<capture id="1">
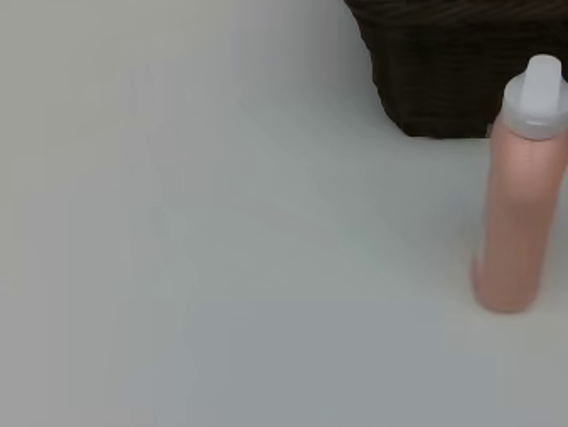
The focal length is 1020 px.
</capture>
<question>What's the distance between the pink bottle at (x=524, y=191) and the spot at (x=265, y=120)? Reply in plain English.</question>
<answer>They're about 19.3 cm apart.</answer>
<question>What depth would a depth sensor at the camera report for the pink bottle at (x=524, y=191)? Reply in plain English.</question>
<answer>Around 40.5 cm.</answer>
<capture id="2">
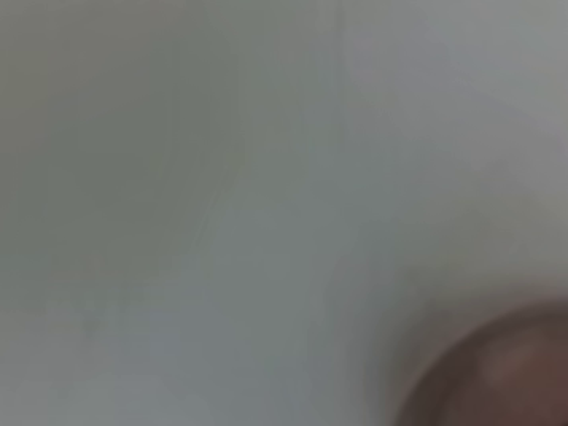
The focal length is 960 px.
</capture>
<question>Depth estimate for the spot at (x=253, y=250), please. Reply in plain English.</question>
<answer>Close to 15.2 cm.</answer>
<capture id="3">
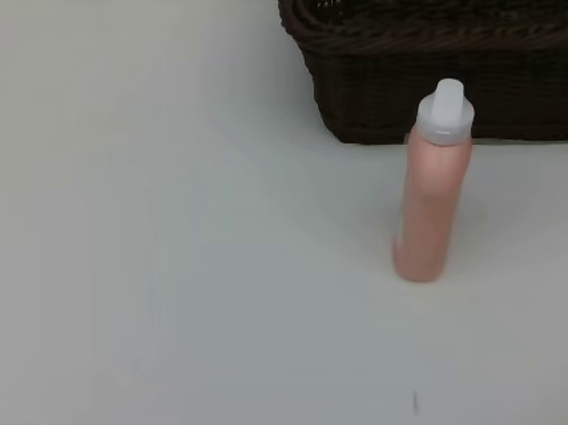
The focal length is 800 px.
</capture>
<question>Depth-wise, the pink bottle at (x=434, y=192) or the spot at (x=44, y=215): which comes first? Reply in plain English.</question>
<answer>The pink bottle at (x=434, y=192) is closest.</answer>
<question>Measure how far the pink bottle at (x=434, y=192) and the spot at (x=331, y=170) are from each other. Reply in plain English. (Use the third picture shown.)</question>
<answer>Close to 12.9 cm.</answer>
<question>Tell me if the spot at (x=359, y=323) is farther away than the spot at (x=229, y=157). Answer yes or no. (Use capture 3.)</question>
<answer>no</answer>
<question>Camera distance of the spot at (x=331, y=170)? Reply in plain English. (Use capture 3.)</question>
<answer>Roughly 53.1 cm.</answer>
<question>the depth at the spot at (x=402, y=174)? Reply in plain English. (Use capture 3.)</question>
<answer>About 52.9 cm from the camera.</answer>
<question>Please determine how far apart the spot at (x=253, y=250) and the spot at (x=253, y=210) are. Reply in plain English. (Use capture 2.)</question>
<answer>That's roughly 0.6 cm.</answer>
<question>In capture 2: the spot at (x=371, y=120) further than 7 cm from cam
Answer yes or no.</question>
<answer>yes</answer>
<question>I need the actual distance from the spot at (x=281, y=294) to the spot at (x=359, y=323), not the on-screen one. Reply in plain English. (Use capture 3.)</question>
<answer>About 4.8 cm apart.</answer>
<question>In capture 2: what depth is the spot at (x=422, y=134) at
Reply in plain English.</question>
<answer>14.8 cm from the camera.</answer>
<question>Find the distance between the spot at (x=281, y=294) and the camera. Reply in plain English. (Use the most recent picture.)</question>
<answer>Close to 45.9 cm.</answer>
